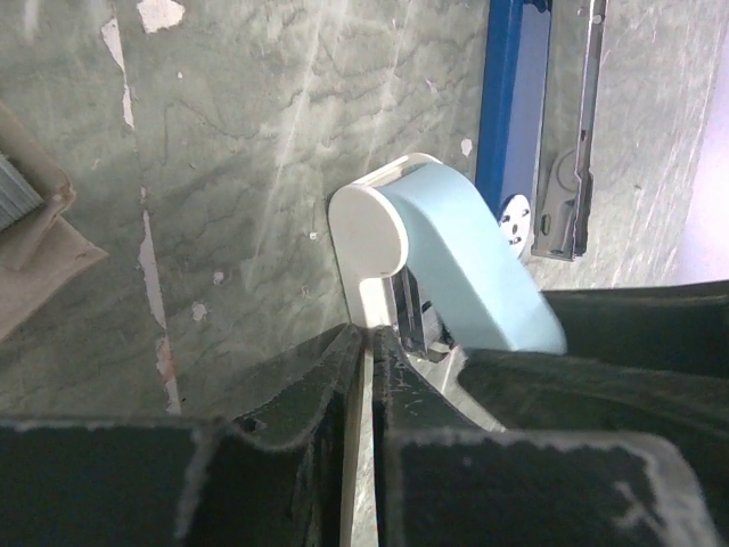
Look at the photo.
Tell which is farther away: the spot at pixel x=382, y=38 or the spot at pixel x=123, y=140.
the spot at pixel x=382, y=38
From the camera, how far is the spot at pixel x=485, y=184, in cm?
18.5 cm
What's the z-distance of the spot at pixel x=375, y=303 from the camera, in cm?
14.2 cm
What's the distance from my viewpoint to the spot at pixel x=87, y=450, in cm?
3.4 cm
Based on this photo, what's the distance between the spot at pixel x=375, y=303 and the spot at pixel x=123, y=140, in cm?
7.6 cm
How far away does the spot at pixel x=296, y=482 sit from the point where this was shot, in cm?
4.7 cm
